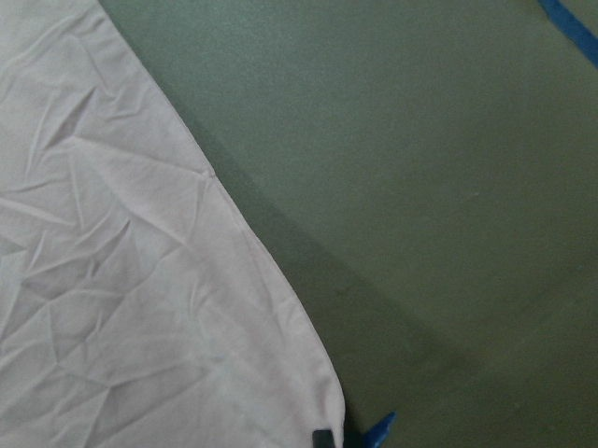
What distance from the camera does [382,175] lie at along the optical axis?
0.202 m

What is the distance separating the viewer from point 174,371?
19.4cm

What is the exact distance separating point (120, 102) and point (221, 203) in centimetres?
7.7

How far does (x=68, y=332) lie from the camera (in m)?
0.201

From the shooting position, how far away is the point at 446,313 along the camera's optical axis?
0.620ft

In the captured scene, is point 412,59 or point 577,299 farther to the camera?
point 412,59

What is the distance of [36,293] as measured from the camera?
20.5cm

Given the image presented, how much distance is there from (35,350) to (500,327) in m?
0.210

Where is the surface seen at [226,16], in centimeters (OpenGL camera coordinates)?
(-3.8, 10.7, -22.4)

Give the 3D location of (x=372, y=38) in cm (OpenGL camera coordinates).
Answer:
(3.6, 9.1, -21.4)

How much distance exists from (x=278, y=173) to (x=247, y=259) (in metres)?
0.044

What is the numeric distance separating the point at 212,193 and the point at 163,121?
4.6 centimetres

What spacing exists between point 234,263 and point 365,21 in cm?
13.7

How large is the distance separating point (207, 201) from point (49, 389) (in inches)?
4.42

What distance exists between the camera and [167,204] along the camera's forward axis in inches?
8.16

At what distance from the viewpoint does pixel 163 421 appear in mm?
191

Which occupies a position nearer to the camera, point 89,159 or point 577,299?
point 577,299

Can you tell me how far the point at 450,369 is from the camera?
185mm

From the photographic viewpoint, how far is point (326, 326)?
0.631 ft

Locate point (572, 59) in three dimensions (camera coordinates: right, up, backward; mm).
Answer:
(129, 78, -204)

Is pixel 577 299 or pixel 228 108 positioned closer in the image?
pixel 577 299
